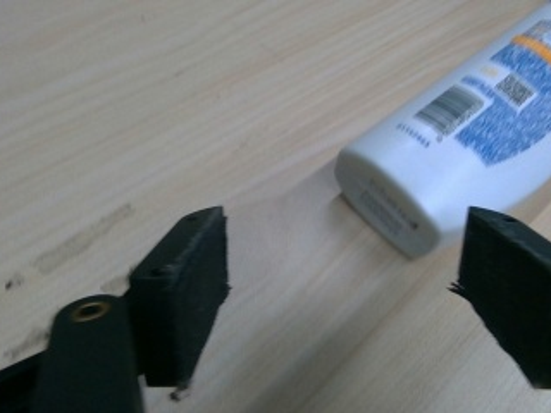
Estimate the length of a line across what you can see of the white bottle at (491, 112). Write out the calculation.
Real size: about 5.7 cm
Edges: (459, 67), (543, 183)
Apparent size = sqrt((543 - 459)^2 + (183 - 67)^2) = 143 px
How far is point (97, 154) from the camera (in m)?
0.17
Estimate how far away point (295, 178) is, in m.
0.17
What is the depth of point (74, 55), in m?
0.20
